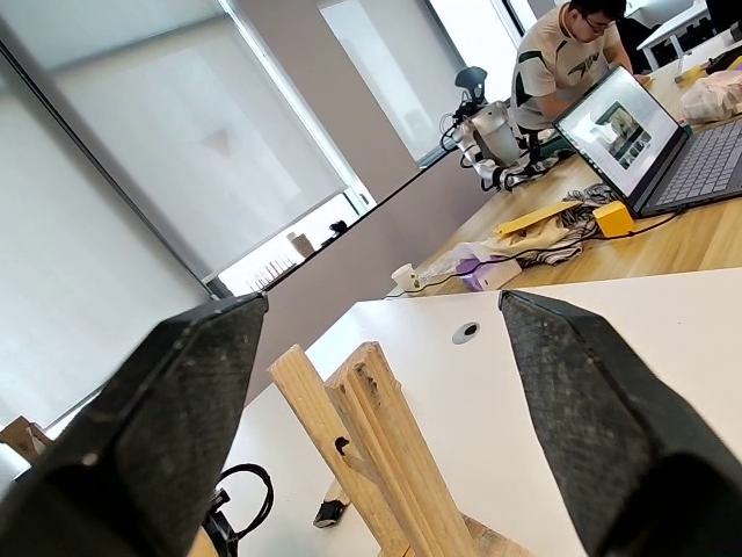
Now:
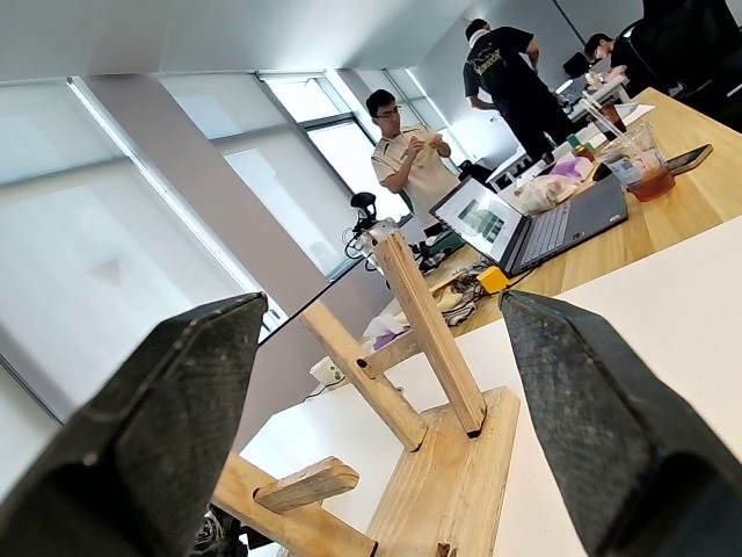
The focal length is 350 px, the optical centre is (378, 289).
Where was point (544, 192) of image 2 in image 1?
[720, 95]
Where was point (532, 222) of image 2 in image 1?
[690, 138]
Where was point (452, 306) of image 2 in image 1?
[552, 243]
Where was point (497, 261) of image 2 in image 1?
[626, 196]
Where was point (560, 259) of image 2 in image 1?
[715, 210]
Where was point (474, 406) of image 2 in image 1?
hidden
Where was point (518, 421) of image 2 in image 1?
hidden
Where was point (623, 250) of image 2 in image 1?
out of view
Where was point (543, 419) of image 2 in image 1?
on the gripper
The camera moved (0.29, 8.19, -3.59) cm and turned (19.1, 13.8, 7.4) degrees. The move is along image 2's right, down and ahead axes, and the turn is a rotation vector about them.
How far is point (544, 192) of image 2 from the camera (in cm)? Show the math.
Same point in image 1: (720, 95)
Lens distortion: too large to triangulate
Estimated depth ≈ 98.8 cm
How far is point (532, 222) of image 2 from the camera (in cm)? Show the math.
Same point in image 1: (690, 138)
Lens distortion: small
Corrected for the turn = (690, 138) rotated by (-19.1, -13.8, -7.4) degrees = (536, 250)
Disparity in y = 250 - 222 = 28 px
Pixels from centre = 250 - 289 = -39 px
Depth = (focal length * move down - pixels from centre * move ahead) / disparity = (350 * 8.19 - (-39) * (-3.59)) / 28 = (2866.5 - 140.01) / 28 = 2726.49 / 28 = 97.4 cm
